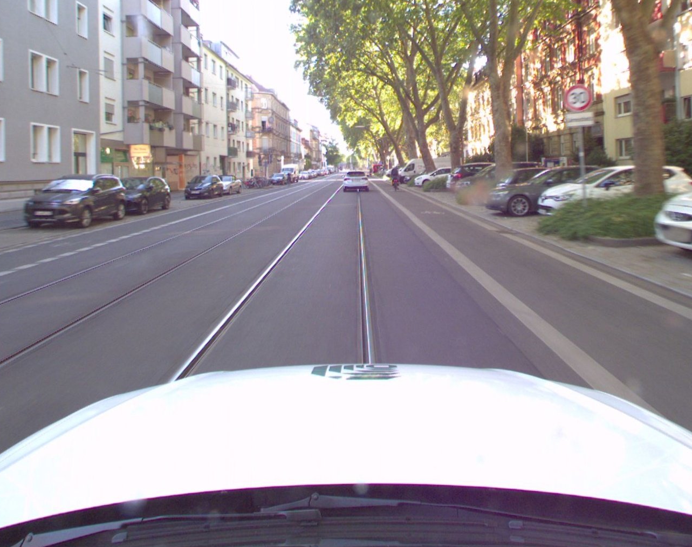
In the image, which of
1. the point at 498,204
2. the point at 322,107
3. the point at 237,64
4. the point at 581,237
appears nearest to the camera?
the point at 581,237

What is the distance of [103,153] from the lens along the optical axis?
100ft

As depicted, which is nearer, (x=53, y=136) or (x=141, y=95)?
(x=53, y=136)

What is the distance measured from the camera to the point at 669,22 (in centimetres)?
1023

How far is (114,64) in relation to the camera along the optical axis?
102ft

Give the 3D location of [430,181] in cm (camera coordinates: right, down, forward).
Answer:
(534, -582, 3264)

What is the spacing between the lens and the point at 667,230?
837cm

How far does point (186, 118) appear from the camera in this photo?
44.9 metres

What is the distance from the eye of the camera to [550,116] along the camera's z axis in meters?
43.0

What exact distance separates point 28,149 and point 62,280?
19.4 meters

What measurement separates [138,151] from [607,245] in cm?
3143

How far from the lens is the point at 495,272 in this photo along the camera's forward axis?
7656 mm

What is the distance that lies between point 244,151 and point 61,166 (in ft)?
145

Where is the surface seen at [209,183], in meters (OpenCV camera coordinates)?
(-8.54, -5.63, 32.19)

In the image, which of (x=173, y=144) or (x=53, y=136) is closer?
(x=53, y=136)

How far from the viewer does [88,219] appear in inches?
670

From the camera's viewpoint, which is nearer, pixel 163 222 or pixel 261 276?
pixel 261 276

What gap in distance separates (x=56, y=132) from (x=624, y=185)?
2533 cm

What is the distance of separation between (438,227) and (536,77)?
39740 millimetres

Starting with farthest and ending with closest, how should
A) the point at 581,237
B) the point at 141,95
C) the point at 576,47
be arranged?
the point at 576,47
the point at 141,95
the point at 581,237

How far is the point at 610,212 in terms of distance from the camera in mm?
10535

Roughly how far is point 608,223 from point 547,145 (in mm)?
37832

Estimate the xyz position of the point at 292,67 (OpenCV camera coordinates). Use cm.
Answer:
(-572, -2133, 5196)
